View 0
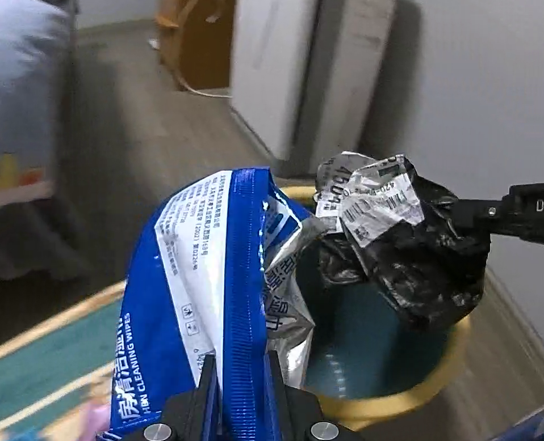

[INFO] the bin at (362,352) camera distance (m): 0.451
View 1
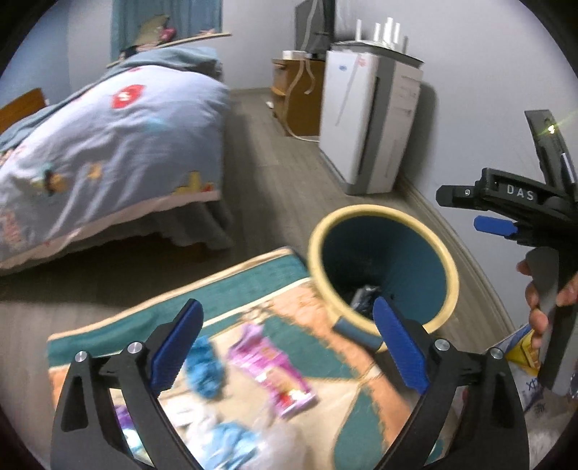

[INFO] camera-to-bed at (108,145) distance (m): 0.290
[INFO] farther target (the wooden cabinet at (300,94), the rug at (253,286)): wooden cabinet
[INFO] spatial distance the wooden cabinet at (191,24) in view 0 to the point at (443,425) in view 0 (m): 1.344
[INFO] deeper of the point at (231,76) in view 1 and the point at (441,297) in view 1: point at (231,76) in view 1
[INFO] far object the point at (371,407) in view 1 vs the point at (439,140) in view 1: point at (439,140) in view 1
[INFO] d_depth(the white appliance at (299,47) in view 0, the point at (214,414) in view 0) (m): 0.588
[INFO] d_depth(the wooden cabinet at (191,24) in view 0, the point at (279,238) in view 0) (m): 0.944
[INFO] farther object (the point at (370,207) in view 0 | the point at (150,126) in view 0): point at (150,126) in view 0
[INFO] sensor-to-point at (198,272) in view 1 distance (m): 0.601
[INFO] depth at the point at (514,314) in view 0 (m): 0.579
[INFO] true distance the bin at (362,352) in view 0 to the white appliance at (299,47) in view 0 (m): 0.597
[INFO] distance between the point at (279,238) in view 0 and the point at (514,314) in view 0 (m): 0.683
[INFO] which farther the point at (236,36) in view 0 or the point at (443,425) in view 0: point at (236,36) in view 0
